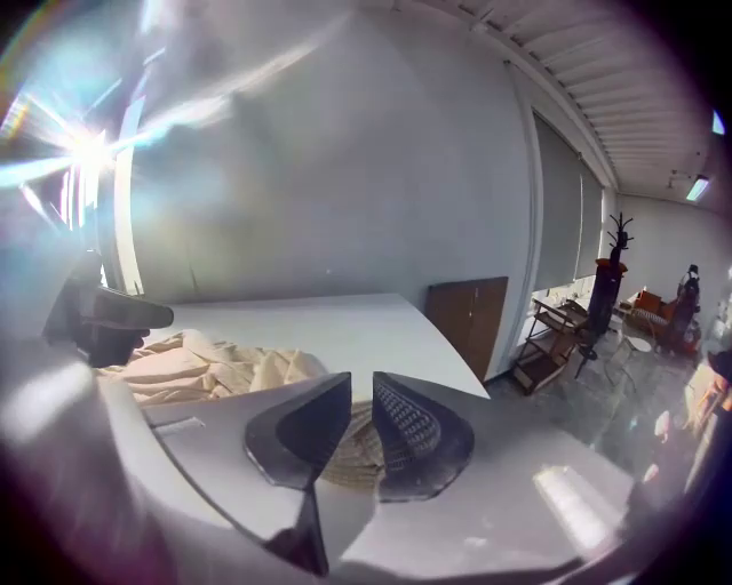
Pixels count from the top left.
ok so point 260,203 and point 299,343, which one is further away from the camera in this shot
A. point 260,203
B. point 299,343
A
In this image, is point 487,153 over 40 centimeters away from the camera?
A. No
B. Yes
B
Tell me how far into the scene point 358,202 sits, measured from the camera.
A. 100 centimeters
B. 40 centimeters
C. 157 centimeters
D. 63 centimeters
D
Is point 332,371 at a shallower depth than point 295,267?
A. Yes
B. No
A
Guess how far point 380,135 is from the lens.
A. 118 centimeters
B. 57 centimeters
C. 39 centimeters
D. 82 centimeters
B
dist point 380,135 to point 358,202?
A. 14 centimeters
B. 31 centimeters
B
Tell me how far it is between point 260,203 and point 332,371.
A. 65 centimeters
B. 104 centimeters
A
